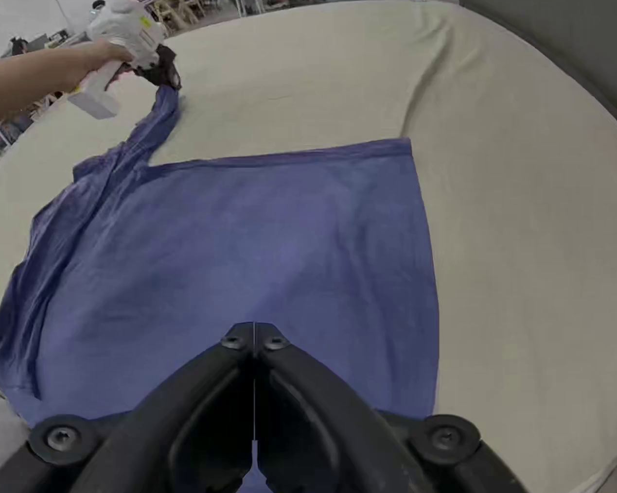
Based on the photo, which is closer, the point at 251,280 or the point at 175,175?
the point at 251,280

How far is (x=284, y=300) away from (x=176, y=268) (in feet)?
0.385

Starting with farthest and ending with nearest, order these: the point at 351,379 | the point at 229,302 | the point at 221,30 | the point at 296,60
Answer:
1. the point at 221,30
2. the point at 296,60
3. the point at 229,302
4. the point at 351,379

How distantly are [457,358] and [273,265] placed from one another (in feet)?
0.591

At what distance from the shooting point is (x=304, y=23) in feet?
2.306

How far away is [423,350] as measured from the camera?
0.203 metres

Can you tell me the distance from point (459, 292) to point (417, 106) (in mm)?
281

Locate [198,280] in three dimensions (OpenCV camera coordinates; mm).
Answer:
(-105, 35, 253)

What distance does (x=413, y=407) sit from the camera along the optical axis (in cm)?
18.1

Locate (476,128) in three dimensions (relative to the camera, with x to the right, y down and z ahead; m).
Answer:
(0.242, -0.149, 0.322)

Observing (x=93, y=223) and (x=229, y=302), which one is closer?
(x=229, y=302)

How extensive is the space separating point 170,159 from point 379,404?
1.308 ft

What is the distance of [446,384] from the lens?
0.186 m

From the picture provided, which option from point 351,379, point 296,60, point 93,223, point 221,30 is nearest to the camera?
point 351,379

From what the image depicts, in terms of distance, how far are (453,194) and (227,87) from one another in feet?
1.499

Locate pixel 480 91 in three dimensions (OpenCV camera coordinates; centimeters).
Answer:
(30.9, -24.2, 36.9)

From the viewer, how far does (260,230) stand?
0.904 ft

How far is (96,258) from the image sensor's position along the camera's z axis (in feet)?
0.894

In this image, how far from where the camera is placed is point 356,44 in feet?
1.726

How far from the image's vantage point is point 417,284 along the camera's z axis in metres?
0.231

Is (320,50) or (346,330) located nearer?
(346,330)

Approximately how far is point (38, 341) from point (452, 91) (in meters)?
0.700

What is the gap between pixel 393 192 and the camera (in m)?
0.283
